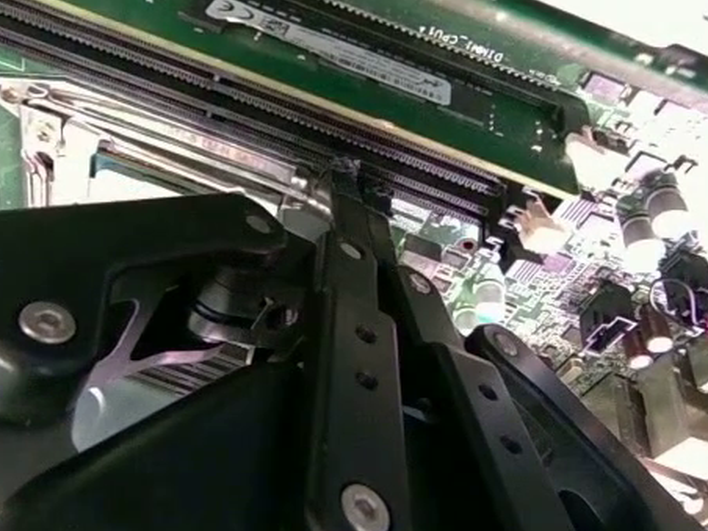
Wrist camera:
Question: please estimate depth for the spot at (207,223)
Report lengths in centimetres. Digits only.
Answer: 10.3

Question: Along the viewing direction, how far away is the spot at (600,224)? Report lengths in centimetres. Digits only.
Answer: 15.4

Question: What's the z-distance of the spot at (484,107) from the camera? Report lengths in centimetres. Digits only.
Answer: 12.0

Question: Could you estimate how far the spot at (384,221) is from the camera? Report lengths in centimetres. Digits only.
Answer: 14.4

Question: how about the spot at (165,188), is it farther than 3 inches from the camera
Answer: yes

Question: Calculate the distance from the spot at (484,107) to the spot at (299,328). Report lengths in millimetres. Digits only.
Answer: 56

